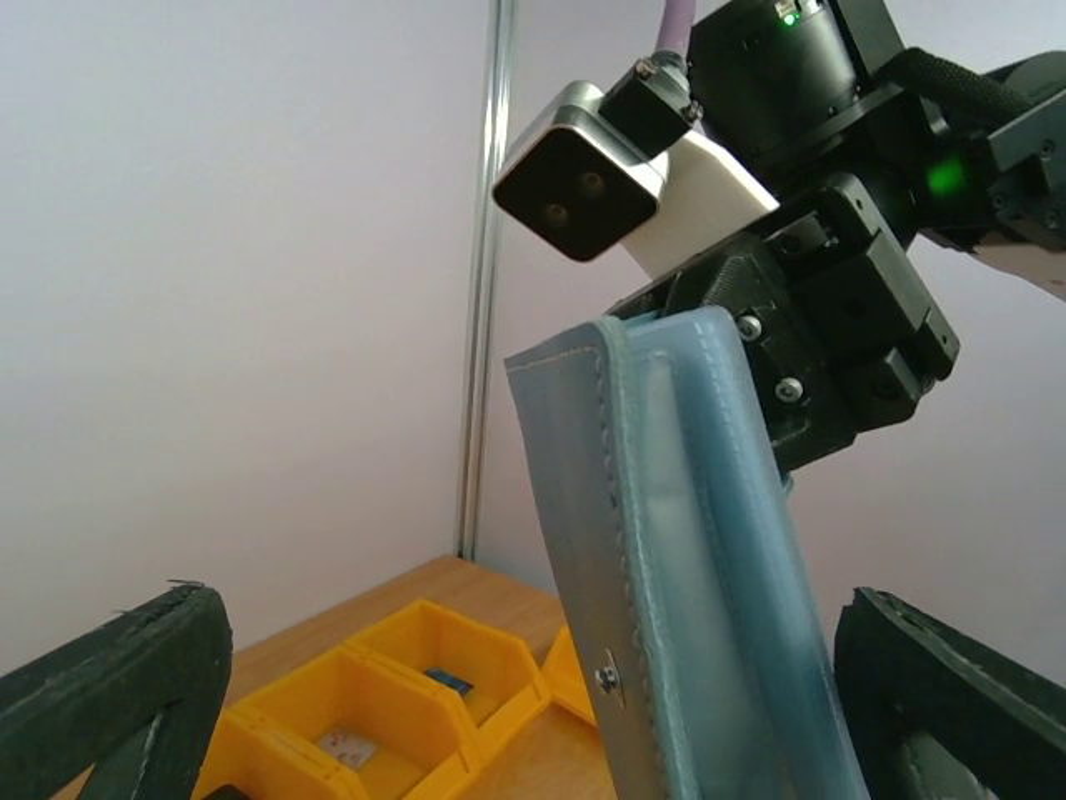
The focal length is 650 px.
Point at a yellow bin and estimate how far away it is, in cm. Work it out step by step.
Location: (490, 667)
Edges: (400, 612), (528, 721)
Apparent size = sqrt((528 - 400)^2 + (721 - 612)^2) = 168 px
Physical size: about 18.0 cm
Depth = focal length * physical size / apparent size = 650 * 18.0 / 168 = 69.6 cm
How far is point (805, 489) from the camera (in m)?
0.764
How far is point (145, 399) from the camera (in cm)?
61.0
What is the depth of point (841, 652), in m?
0.093
